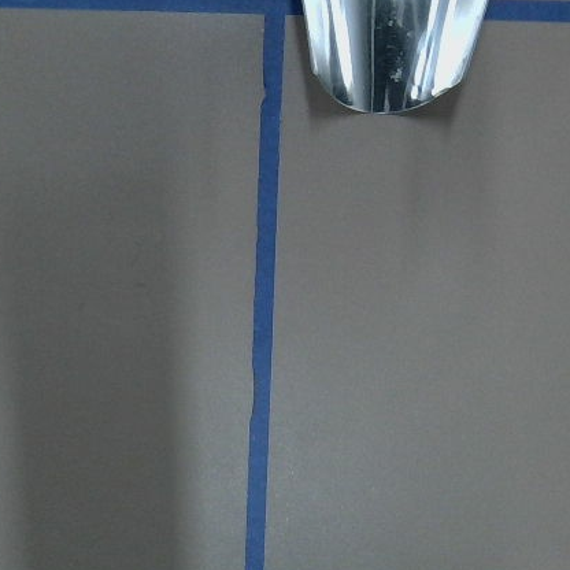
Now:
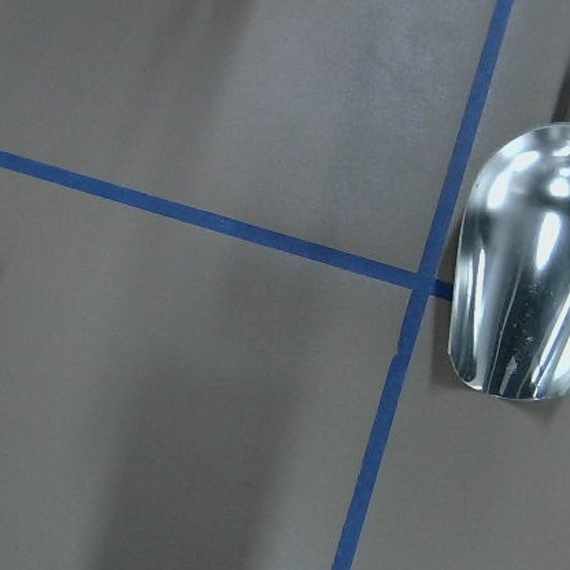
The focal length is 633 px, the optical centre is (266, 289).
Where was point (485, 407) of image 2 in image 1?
[376, 127]
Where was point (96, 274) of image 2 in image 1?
out of view
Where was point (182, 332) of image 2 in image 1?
[19, 139]
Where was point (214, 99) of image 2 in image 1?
out of view
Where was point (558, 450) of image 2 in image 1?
[464, 153]
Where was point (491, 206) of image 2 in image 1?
out of view
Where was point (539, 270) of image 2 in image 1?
out of view
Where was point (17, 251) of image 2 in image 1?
out of view
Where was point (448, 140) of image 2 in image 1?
out of view
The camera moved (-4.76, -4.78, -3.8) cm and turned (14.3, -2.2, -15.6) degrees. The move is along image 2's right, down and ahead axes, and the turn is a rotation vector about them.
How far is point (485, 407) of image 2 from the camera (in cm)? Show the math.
Match in image 1: (376, 127)
Lens distortion: small
Without the rotation = (376, 127) rotated by (-14.3, 2.2, 15.6) degrees = (416, 324)
Shift in y = 324 − 407 = -83 px
Pixels from centre = 324 − 289 = 35 px
Depth = (focal length × move down − pixels from centre × move ahead) ÷ shift = (633 × (-4.78) − 35 × (-3.8)) ÷ (-83) = (-3025.74 − (-133)) ÷ (-83) = -2892.74 ÷ (-83) = 34.9 cm
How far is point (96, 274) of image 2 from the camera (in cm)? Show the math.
Match in image 1: out of view, so can't triangulate
Depth ≈ 37.5 cm
